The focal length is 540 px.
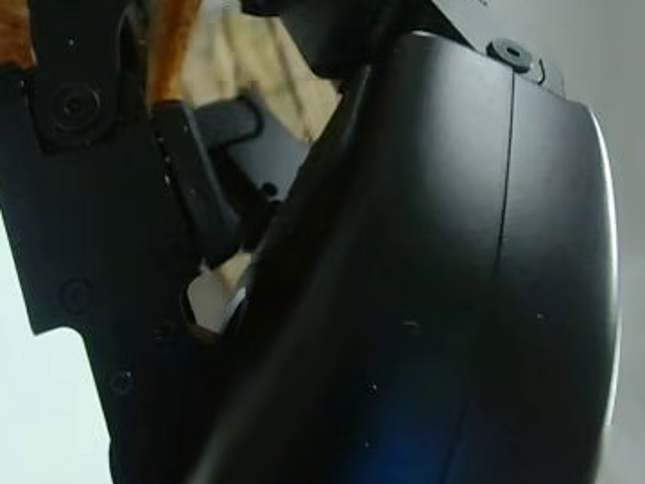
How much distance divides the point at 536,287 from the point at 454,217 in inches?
0.46

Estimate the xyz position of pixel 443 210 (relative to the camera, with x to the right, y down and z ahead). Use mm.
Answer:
(14, -4, 65)

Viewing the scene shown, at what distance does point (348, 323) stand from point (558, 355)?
23 mm

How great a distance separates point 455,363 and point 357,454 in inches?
0.53

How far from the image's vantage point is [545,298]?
0.217ft

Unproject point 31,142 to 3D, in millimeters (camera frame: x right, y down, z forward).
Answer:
(-41, -13, 70)

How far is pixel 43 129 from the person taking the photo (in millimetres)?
70

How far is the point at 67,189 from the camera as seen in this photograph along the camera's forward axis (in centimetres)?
7.0

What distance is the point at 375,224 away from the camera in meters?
0.062

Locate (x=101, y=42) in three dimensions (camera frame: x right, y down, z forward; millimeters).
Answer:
(-32, -28, 71)

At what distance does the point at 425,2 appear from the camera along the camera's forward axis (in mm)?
90

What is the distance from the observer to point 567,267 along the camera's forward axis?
69 mm

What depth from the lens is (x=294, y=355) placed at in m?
0.060

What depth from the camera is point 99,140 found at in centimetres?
7.1

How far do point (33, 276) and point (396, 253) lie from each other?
0.048m

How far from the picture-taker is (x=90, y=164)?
0.071 meters
